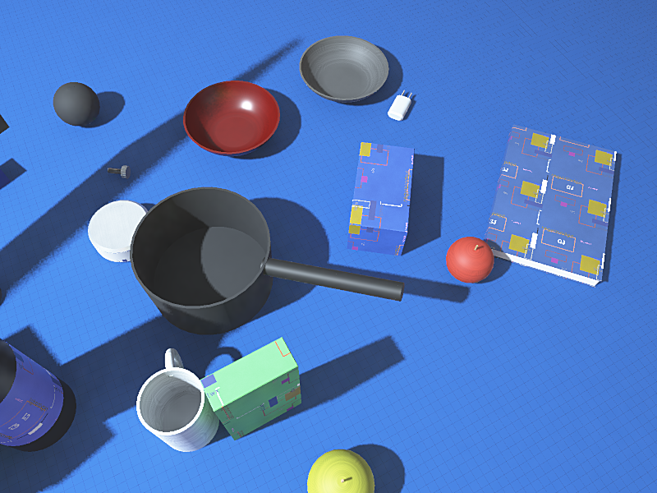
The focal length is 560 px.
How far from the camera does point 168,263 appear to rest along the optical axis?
2.517 ft

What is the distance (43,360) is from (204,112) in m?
0.43

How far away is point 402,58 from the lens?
0.98 metres

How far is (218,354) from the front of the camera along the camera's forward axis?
0.71 meters

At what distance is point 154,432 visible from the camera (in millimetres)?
562

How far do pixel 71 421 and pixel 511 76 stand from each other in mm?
855

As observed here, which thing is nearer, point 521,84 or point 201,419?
point 201,419

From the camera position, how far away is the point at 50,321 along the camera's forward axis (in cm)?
72.7

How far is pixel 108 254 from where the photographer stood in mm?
748

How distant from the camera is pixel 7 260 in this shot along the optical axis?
768 mm

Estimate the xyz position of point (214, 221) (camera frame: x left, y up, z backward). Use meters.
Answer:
(0.161, 0.035, -0.785)

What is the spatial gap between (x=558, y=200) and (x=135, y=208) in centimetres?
60.6

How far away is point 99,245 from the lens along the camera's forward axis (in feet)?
2.44

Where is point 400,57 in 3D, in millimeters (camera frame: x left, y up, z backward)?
(-126, 333, -977)

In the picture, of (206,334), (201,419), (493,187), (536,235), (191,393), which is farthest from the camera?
(493,187)

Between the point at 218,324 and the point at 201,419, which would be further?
the point at 218,324

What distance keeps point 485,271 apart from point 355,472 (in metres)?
0.31
